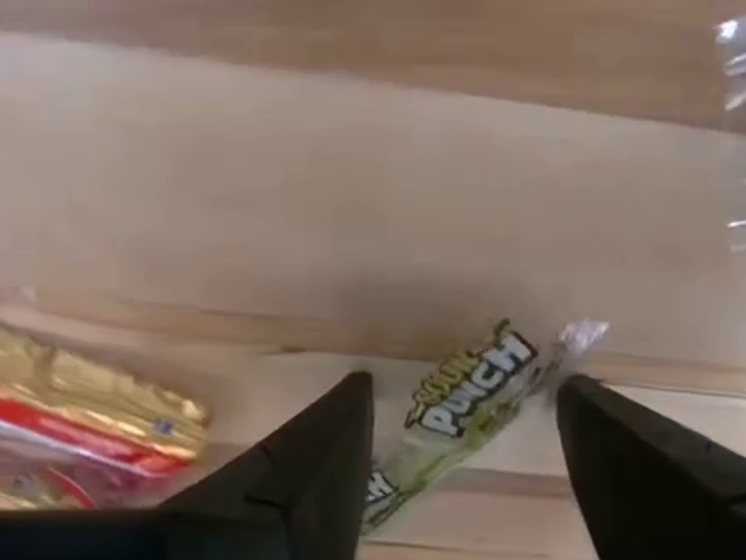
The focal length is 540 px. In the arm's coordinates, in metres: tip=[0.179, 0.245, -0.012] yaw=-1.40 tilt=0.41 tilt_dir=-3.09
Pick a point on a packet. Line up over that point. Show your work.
Packet: at (470, 396)
Going straight down, the gripper lands at: (475, 393)
Gap right in the image ≈ -0.001 m
Gap up in the image ≈ 0.004 m
Image right, in the arm's axes = (cos(yaw), sin(yaw)) = (cos(-1.40), sin(-1.40)) = (0.170, -0.985)
Image up, in the arm's axes = (-sin(yaw), cos(yaw)) = (0.985, 0.170)
Move = gap right × image right + gap up × image up = -0.001 × (0.170, -0.985) + 0.004 × (0.985, 0.170) = (0.004, 0.002) m
New position = tip + move = (0.179, 0.245) + (0.004, 0.002) = (0.183, 0.247) m
Length of the move = √(0.004² + 0.002²) = 0.004 m
Lined up to begin with (within 0.02 m)? 0.004 < 0.02, so yes
